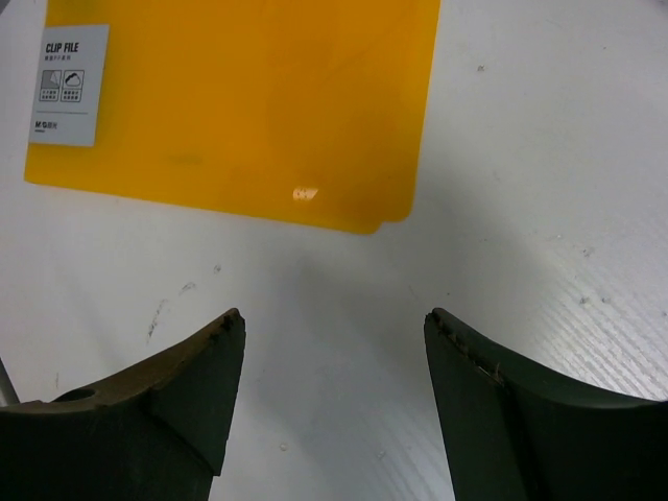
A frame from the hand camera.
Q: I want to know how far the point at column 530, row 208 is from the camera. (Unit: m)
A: Approximately 0.157 metres
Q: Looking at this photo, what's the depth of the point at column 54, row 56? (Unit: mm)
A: Approximately 260 millimetres
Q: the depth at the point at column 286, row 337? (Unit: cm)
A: Approximately 19.1 centimetres
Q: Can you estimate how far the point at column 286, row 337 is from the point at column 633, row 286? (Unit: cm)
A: Approximately 14.0 centimetres
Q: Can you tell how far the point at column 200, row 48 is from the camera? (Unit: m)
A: Approximately 0.217 metres
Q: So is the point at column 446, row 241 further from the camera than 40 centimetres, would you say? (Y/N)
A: N
